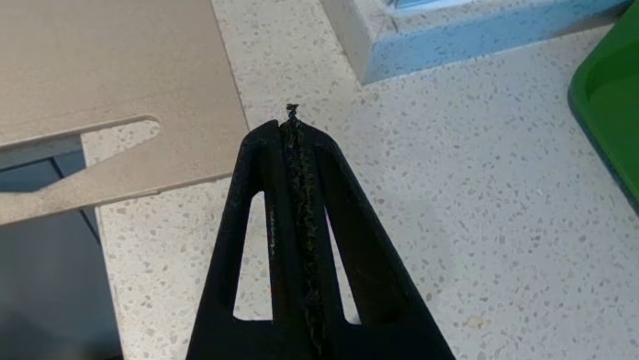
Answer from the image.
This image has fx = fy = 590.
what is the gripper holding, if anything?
nothing you can see

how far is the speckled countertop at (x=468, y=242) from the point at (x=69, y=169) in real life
about 227 mm

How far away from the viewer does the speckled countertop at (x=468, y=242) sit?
about 322 mm

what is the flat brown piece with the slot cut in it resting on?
the speckled countertop

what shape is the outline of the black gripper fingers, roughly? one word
triangular

